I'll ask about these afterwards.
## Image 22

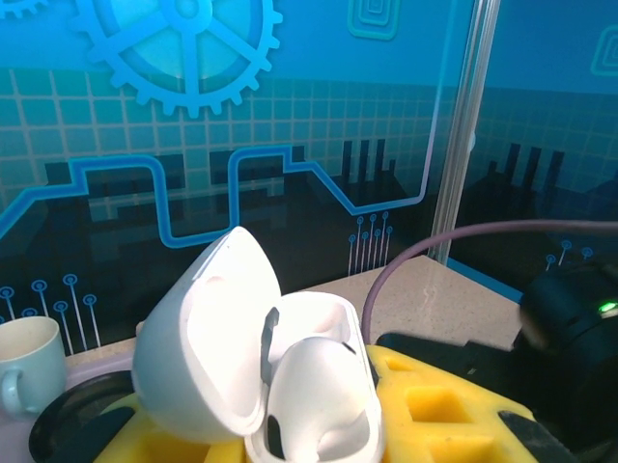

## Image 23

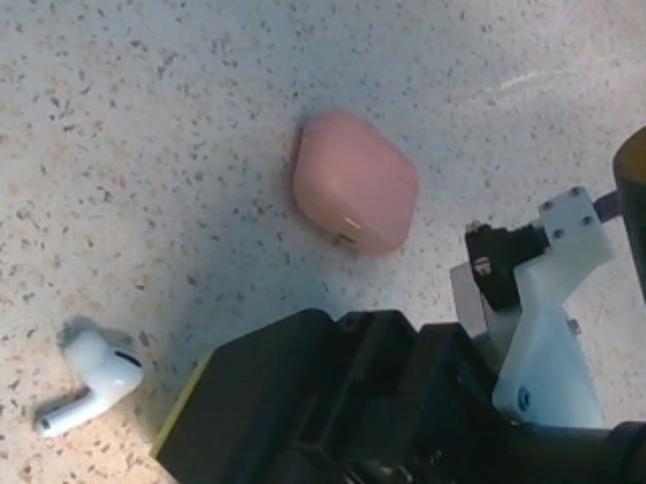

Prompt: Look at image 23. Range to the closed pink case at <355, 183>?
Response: 0.293 m

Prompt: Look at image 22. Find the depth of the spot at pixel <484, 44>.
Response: 0.779 m

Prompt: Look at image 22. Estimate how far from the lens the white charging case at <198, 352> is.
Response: 0.053 m

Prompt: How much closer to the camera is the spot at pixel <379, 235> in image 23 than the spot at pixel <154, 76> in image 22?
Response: 0.203 m

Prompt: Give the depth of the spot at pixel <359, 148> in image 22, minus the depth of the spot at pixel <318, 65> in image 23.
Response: 0.426 m

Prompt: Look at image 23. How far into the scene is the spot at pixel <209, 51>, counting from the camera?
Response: 0.274 m

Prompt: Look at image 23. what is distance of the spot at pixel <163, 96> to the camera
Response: 0.257 m

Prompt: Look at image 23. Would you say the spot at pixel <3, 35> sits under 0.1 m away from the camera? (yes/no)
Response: no

